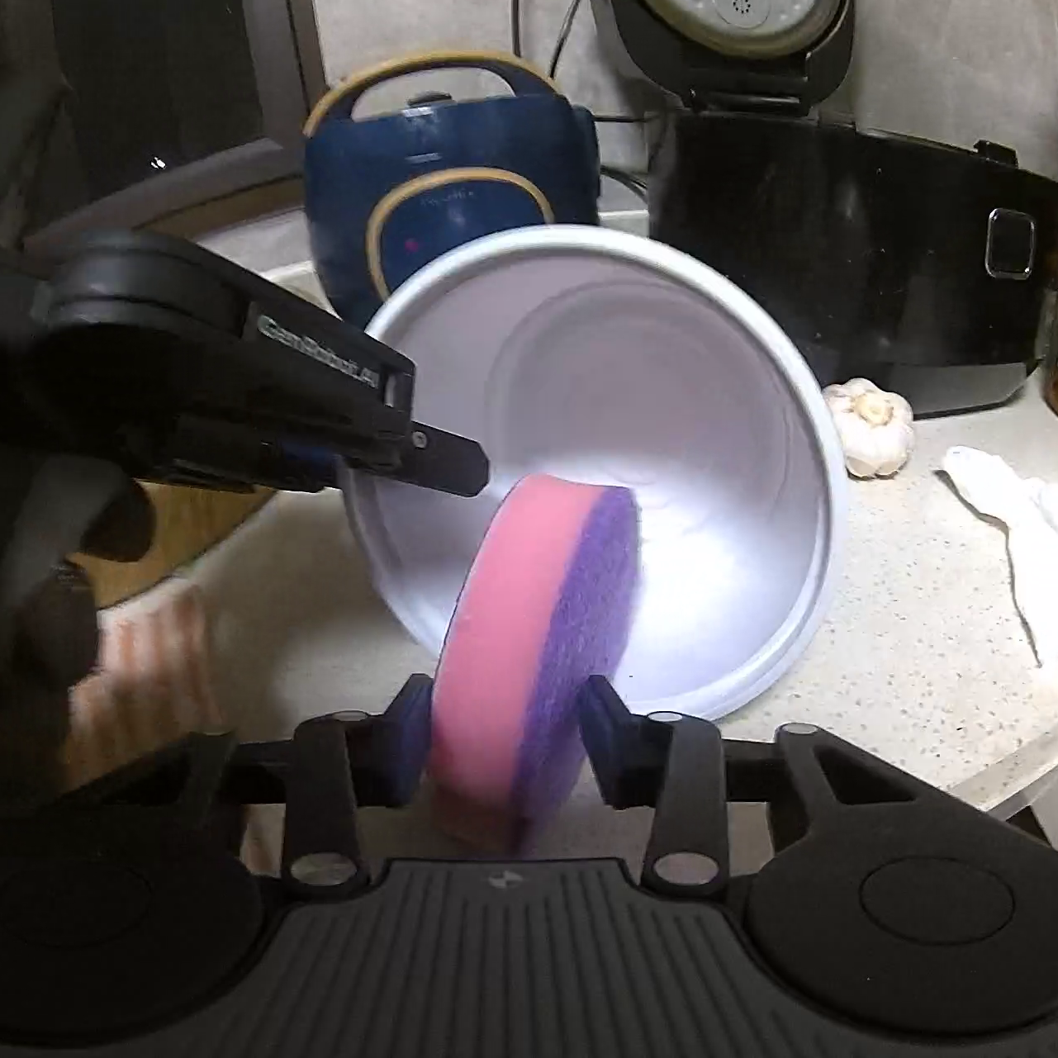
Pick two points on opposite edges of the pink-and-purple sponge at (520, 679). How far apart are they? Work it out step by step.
Physical size ~ 7.6 cm
Edges: (469, 814), (595, 485)
Size in pixels = sqrt((595 - 469)**2 + (814 - 485)**2) = 352 px
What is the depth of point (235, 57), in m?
0.46
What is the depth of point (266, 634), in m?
0.24
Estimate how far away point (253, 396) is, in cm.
11.6
